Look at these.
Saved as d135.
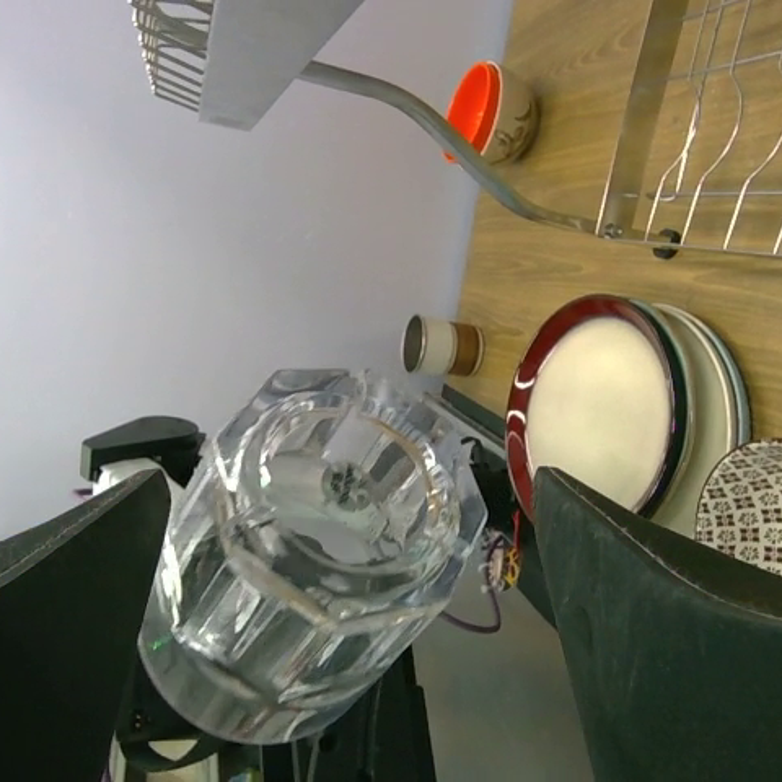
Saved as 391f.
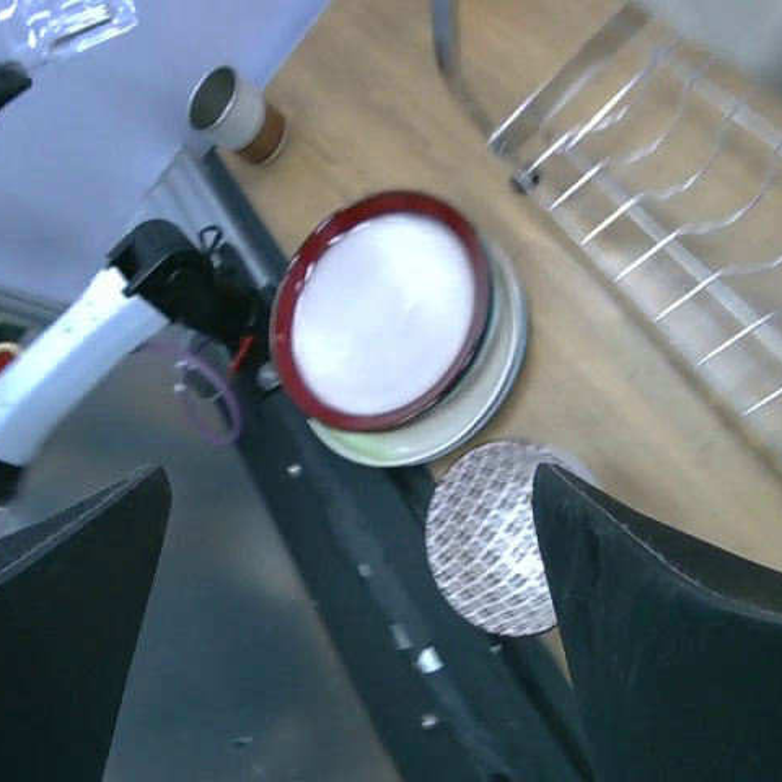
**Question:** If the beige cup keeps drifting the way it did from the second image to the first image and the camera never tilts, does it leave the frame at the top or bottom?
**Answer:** Bottom.

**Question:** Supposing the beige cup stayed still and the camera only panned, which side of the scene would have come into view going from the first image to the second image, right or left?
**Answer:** Right.

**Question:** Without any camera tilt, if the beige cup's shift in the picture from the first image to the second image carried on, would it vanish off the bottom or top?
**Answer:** Top.

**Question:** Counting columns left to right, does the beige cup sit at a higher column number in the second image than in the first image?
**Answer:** No.

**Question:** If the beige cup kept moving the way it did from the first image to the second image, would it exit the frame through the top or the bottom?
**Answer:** The top.

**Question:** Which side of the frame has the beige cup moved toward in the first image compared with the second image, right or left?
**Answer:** Right.

